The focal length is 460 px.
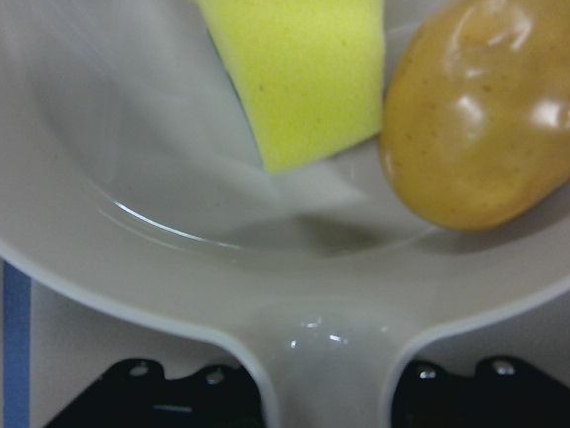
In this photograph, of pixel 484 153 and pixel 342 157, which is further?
pixel 342 157

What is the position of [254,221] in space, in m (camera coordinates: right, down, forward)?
(-0.011, 0.003, 0.164)

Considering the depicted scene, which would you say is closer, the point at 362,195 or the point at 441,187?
the point at 441,187

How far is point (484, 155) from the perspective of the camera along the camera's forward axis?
134 millimetres

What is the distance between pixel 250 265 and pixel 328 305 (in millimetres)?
34

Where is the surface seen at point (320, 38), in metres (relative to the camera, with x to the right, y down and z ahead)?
(0.010, -0.052, 0.137)

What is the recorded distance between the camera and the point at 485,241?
0.156 meters

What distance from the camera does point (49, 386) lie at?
6.72 inches

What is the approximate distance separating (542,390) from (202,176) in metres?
0.118

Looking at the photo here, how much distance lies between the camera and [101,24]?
0.157 metres

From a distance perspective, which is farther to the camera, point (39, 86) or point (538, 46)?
point (39, 86)

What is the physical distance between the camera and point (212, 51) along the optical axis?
0.520 ft

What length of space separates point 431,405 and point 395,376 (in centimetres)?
1.8

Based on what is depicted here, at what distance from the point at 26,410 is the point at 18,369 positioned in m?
0.016

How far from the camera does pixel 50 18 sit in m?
0.155

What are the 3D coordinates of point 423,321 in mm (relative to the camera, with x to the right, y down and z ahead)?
(40, 31, 132)

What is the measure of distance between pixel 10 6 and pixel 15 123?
4.0cm

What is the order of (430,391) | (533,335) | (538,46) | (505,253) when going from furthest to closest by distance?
(533,335), (505,253), (538,46), (430,391)

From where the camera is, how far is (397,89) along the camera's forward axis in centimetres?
14.3

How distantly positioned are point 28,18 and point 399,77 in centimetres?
12.3

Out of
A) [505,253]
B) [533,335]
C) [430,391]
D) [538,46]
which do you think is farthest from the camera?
[533,335]

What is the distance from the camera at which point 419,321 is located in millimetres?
132

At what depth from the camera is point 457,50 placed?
0.436 feet
